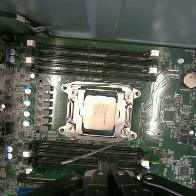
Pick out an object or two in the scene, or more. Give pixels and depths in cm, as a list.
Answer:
- cpu (98, 111): 20.7 cm
- thin metal lever (94, 152): 21.3 cm

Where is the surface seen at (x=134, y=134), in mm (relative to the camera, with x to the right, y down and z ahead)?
(50, 50, 218)

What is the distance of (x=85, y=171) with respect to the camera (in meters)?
0.212

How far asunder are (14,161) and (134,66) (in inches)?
8.09

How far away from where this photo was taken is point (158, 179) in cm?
10.6

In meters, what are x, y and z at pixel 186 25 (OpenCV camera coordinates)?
(0.082, -0.068, 0.150)

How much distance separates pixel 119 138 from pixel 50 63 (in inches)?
5.27

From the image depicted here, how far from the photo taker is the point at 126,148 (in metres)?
0.215

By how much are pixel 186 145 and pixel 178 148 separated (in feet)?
0.038

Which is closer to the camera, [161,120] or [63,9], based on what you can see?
[63,9]

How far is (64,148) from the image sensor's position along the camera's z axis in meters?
0.216

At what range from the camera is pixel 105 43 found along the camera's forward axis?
20.9 cm

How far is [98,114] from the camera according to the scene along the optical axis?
0.681 ft

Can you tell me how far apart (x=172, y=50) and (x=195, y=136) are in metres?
0.121

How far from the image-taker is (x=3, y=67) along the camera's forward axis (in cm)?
20.9

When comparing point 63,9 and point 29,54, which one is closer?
point 63,9

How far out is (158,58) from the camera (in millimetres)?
212

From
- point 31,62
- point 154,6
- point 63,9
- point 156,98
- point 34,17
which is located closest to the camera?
point 154,6
